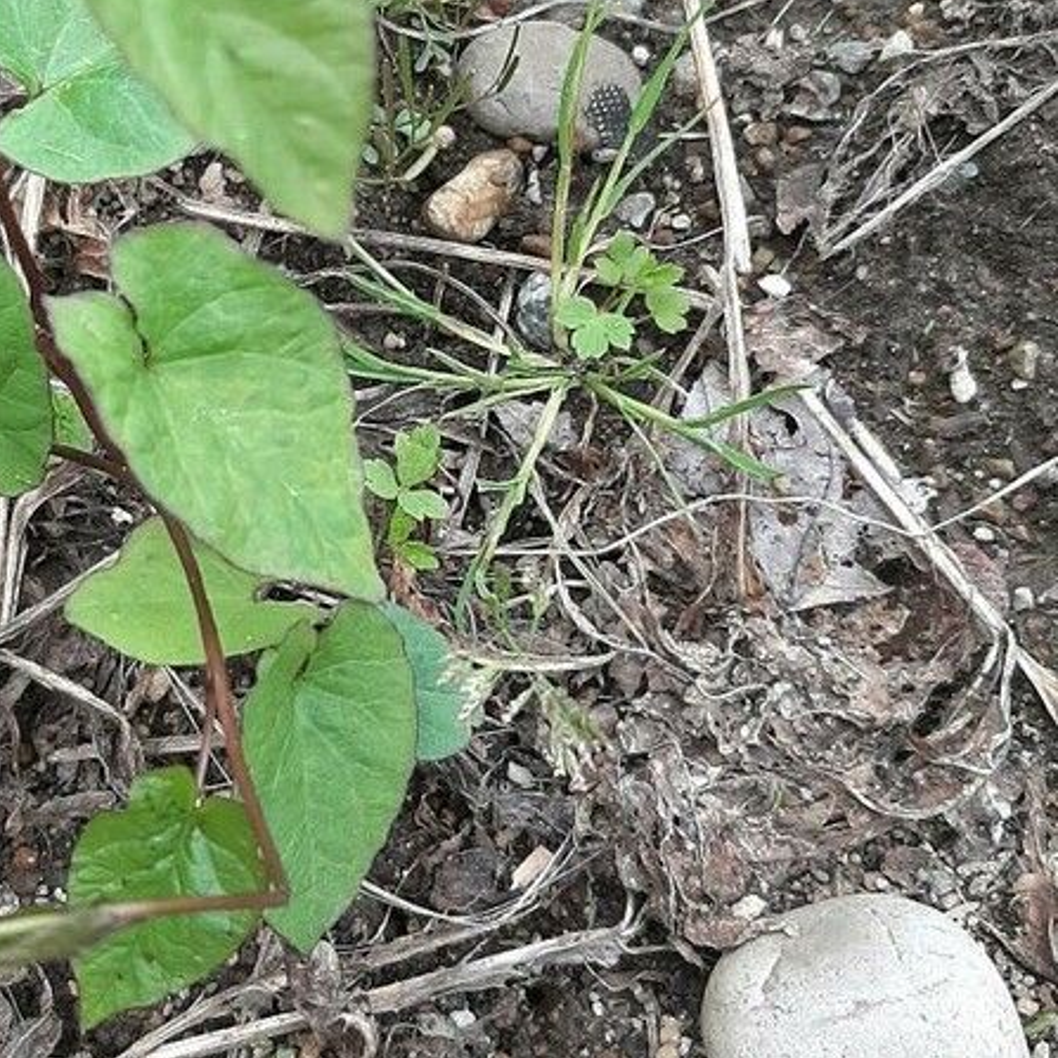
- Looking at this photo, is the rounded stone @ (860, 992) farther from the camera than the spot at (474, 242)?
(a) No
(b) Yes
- a
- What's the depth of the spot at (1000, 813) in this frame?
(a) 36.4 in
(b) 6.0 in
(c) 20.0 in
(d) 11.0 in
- c
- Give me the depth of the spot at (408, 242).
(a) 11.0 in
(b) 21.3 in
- b
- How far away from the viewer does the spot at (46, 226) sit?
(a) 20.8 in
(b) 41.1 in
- a
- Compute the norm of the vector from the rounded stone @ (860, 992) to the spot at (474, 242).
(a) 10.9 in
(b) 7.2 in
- b
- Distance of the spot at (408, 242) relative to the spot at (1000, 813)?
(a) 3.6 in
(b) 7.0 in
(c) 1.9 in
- b
